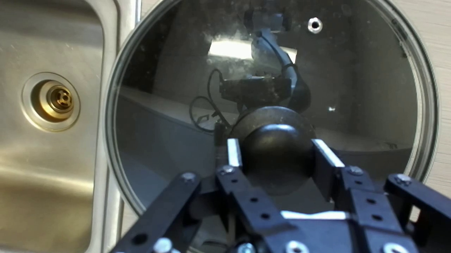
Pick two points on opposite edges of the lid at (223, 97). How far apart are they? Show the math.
Real size ≈ 25.0 cm
Edge pixels: (106, 112), (431, 73)
Size in pixels = √((431 - 106)² + (112 - 73)²) = 327 px
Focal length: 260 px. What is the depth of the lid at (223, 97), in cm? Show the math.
Depth = focal length · real size / size in pixels = 260 · 25.0 / 327 = 19.9 cm
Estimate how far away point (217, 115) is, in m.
0.203
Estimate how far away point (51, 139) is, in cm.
52.4
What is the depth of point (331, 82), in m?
0.198
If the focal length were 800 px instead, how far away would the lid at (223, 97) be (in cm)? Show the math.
Depth = focal length · real size / size in pixels = 800 · 25.0 / 327 = 61.2 cm
